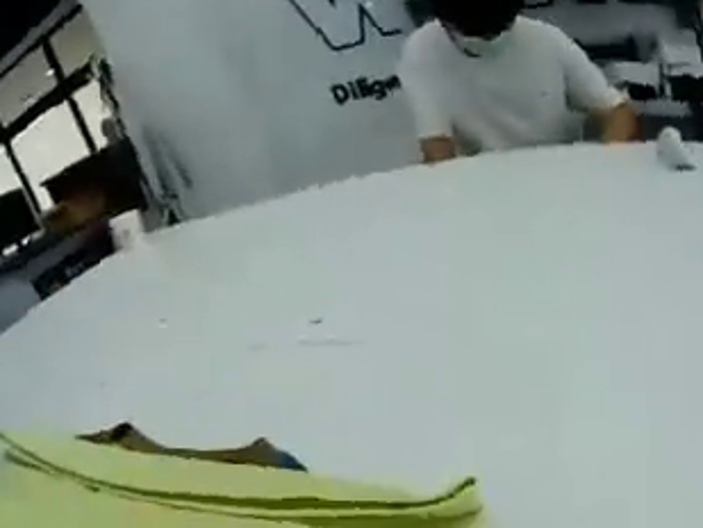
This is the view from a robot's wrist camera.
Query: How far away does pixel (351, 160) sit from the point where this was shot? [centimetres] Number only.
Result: 281.1
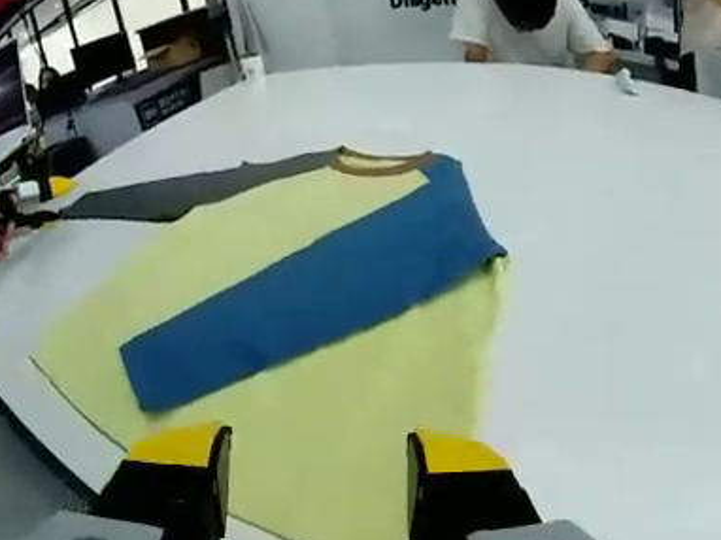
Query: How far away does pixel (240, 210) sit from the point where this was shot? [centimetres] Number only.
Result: 44.6
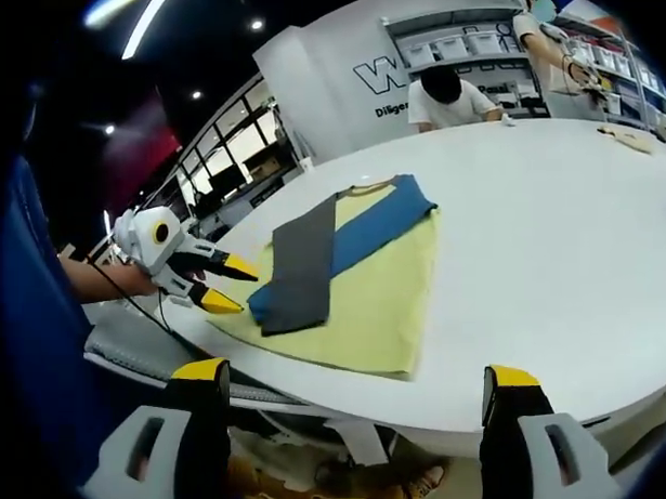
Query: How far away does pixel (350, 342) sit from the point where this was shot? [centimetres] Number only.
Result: 19.7
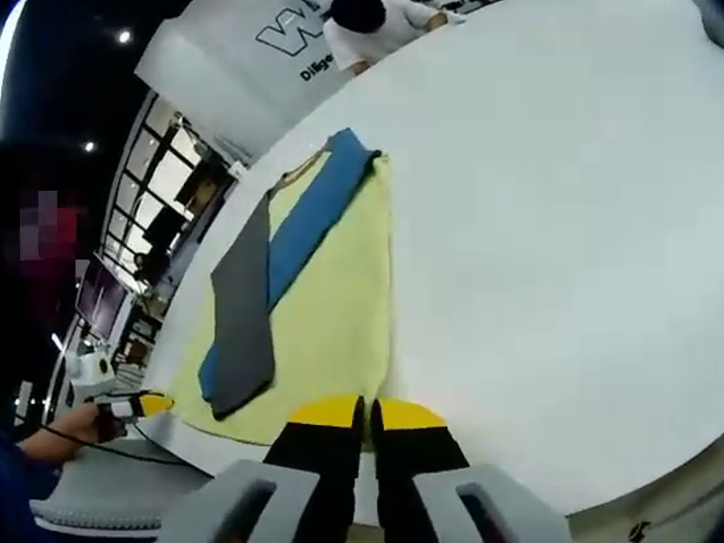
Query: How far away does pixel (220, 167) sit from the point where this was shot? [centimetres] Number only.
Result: 261.2
